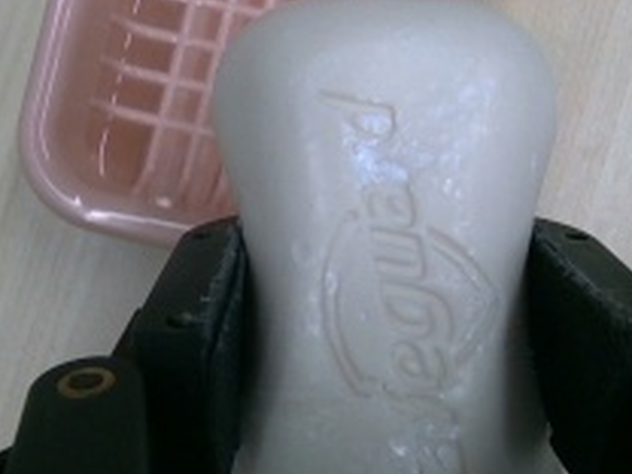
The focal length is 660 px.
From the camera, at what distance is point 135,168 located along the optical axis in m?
0.155

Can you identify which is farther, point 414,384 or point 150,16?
point 150,16

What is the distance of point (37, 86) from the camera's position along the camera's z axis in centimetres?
13.8

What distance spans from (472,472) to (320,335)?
2.2 centimetres

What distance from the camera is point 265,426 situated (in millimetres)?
75

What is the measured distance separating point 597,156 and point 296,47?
0.373 ft

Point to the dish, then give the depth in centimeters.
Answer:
(123, 92), 15.4 centimeters

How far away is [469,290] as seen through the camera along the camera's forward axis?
0.074 meters

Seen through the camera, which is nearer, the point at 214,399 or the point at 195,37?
the point at 214,399

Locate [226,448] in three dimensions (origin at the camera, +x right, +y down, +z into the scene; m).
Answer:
(-0.010, 0.024, 0.075)

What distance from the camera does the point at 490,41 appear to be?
0.255 ft

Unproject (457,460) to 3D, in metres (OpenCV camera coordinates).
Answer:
(0.015, 0.024, 0.071)

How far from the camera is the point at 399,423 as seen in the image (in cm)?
7.1

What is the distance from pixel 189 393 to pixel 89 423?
1.1cm

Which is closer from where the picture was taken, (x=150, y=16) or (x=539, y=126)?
(x=539, y=126)

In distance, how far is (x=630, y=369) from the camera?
0.217ft

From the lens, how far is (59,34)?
13.9cm
